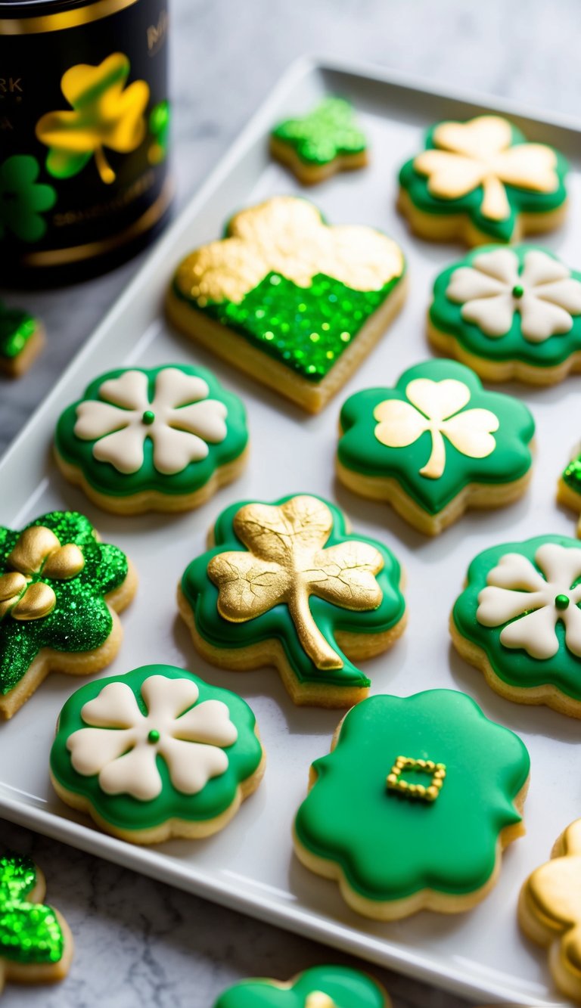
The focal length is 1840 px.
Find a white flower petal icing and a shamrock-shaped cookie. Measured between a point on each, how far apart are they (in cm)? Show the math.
White flower petal icing: pixel (151, 420), depth ≈ 61.5 cm
Shamrock-shaped cookie: pixel (290, 297), depth ≈ 64.9 cm
Difference across the image ≈ 6.5 cm
Depth difference = 64.9 − 61.5 = 3.4 cm
Distance = √(difference across the image² + depth difference²) = √(6.5² + 3.4²) = 7.3 cm
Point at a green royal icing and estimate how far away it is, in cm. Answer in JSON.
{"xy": [404, 825], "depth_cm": 53.9}
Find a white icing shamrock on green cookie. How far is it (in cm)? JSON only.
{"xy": [151, 738], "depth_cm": 55.5}
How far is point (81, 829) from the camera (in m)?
0.541
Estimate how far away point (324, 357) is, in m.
0.634
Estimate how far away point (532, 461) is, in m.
0.619
